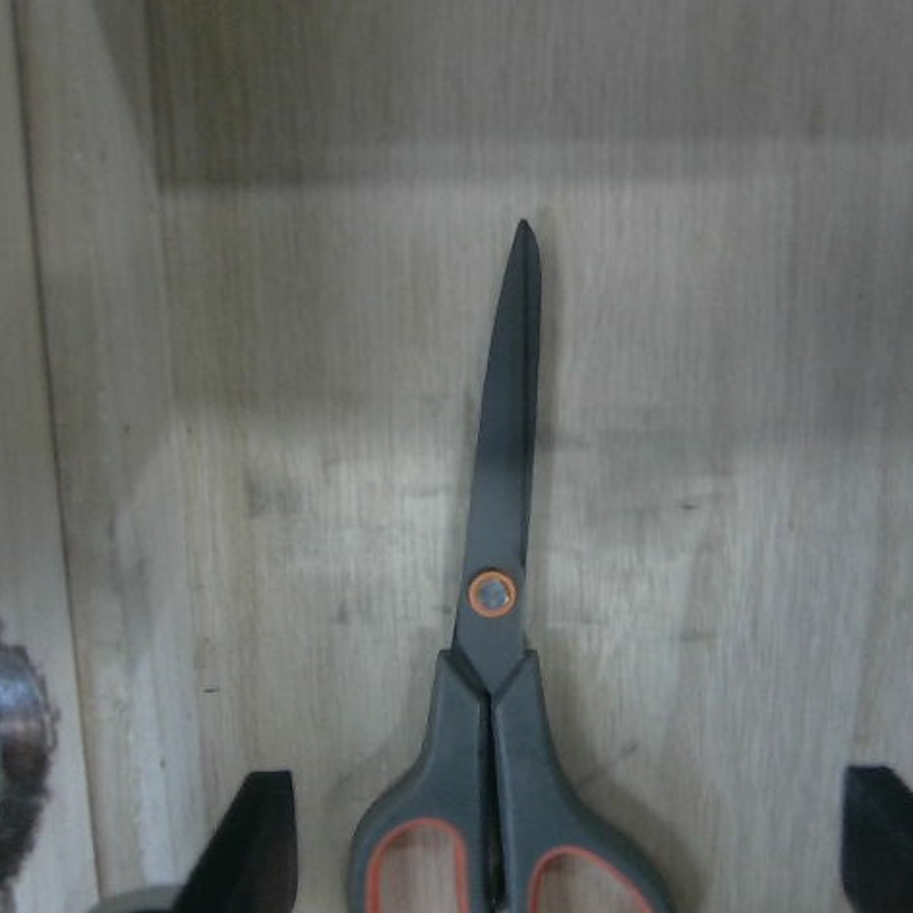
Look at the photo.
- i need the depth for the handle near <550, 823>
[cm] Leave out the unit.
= 20.8
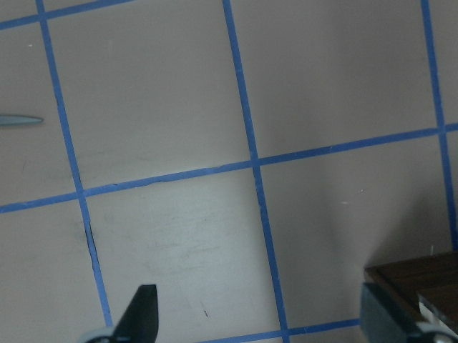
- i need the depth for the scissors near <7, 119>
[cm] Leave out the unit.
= 44.4
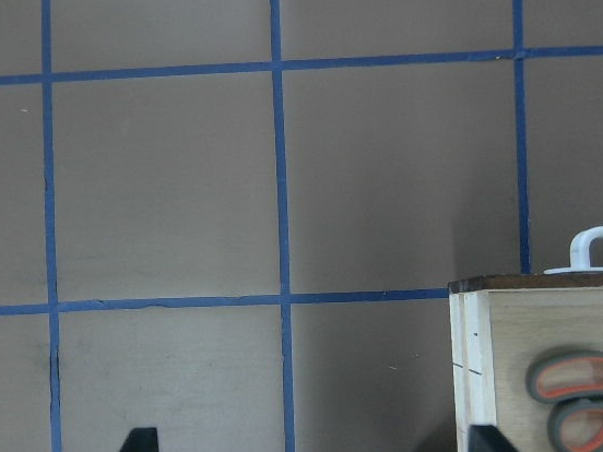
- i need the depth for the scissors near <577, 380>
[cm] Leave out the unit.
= 38.7
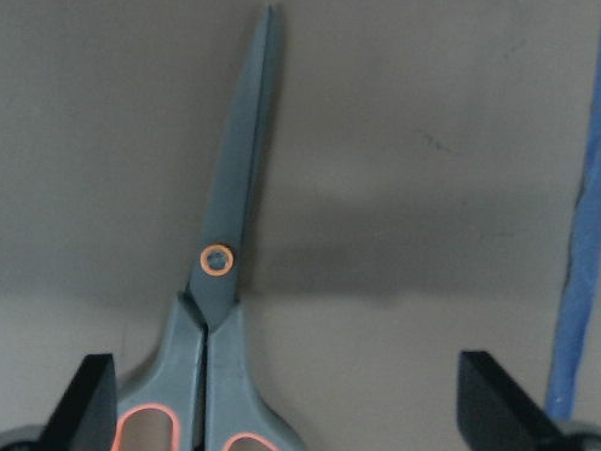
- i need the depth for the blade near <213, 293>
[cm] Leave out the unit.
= 18.6
